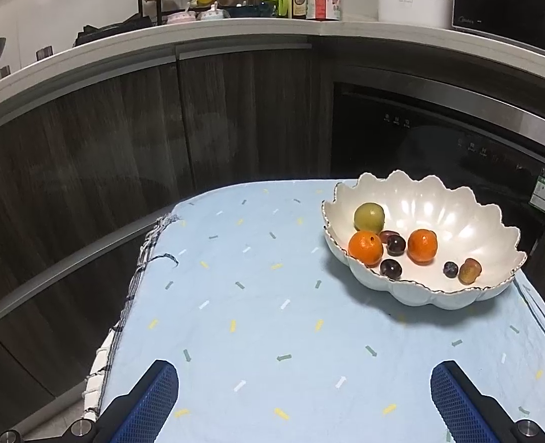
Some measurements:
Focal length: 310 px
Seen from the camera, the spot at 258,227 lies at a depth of 0.49 metres.
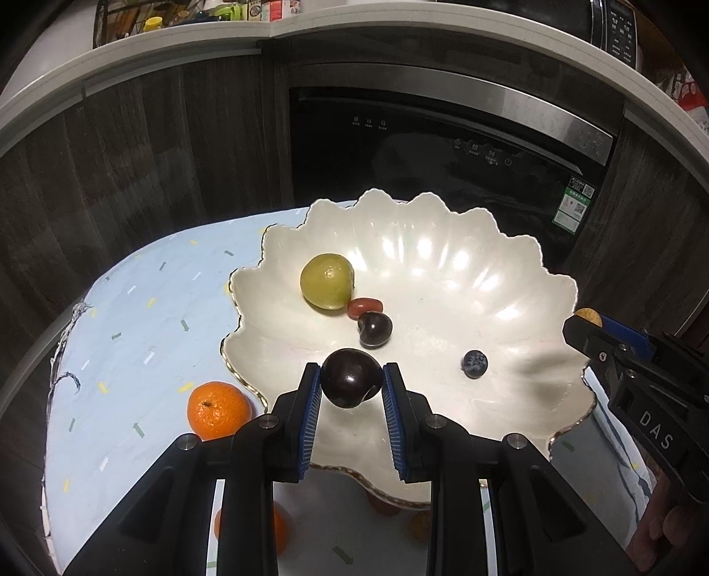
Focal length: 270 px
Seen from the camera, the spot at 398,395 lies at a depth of 0.09 metres.
